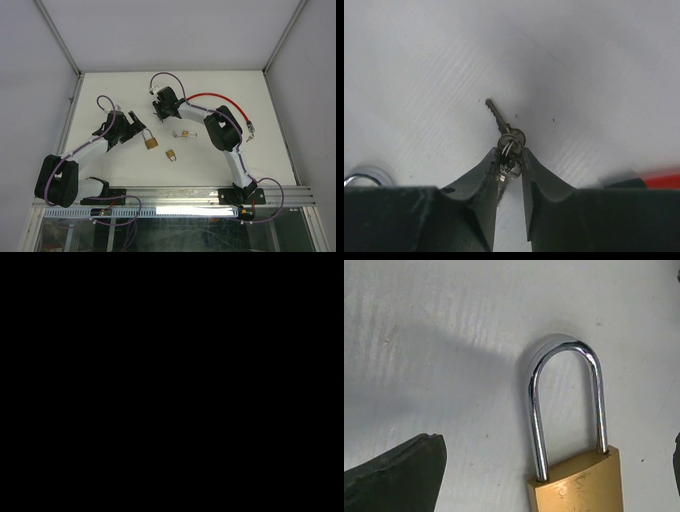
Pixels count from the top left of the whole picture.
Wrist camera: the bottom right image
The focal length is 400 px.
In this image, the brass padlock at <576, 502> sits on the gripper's right.
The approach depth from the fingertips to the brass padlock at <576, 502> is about 1.0 cm.
